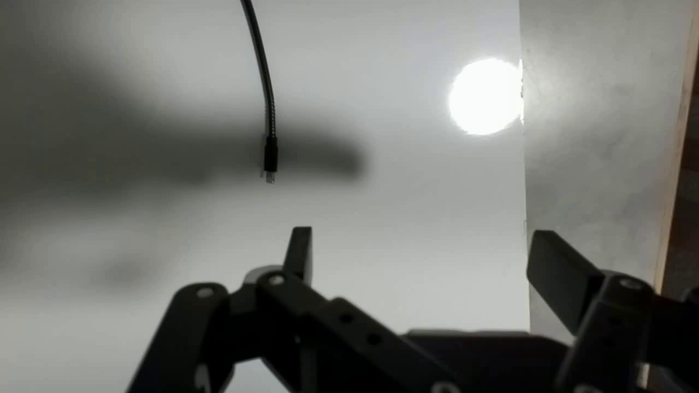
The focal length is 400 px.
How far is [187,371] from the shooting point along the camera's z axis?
0.265 feet

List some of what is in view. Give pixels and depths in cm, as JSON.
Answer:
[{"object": "charger", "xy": [264, 69], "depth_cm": 20.9}]

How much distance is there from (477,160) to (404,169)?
0.047 meters

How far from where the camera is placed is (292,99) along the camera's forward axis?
22.0 cm

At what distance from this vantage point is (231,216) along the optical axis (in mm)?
239

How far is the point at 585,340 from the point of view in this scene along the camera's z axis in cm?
8.5

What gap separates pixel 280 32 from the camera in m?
0.207

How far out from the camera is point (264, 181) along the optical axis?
235 millimetres

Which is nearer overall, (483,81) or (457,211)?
(483,81)

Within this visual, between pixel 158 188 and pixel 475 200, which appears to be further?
pixel 475 200

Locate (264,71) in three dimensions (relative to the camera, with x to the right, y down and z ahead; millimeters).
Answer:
(-45, -66, 210)

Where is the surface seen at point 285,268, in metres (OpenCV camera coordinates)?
(-0.020, 0.022, 0.125)

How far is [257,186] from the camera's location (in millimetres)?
235

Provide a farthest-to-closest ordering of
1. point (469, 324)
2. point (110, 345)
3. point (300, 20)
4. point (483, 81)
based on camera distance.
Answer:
1. point (469, 324)
2. point (110, 345)
3. point (483, 81)
4. point (300, 20)

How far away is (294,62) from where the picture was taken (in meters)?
0.213

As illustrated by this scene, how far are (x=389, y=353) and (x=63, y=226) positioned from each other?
0.223 m

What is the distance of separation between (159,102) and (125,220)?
72 mm

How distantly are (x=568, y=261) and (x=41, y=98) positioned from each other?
0.807 ft
